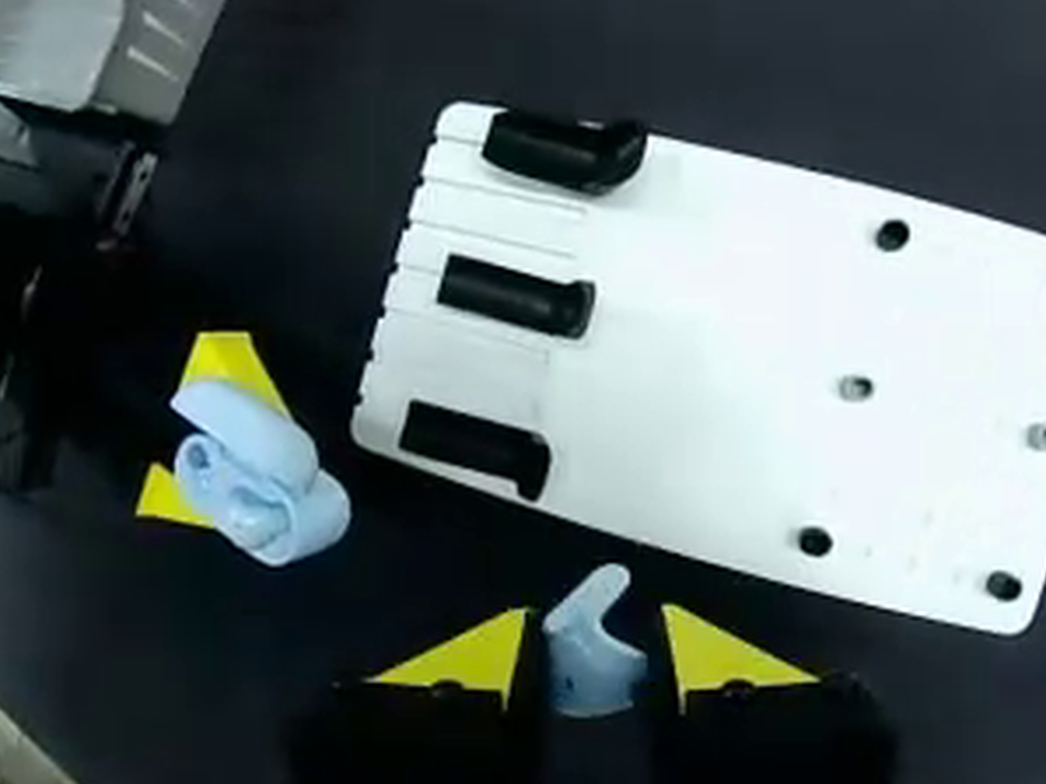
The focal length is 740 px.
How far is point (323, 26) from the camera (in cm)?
33.7
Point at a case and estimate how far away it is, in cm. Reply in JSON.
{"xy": [264, 484], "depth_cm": 17.3}
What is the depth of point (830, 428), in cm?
27.1
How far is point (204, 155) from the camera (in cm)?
34.4
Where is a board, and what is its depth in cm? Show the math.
Position in the image: (750, 397)
Opposite edges: (683, 554), (789, 165)
Size in the image = √((789 − 683)² + (554 − 165)²) = 403 px
Actual size ≈ 15.8 cm
Depth = focal length × actual size ÷ size in the image = 740 × 15.8 ÷ 403 = 29.0 cm
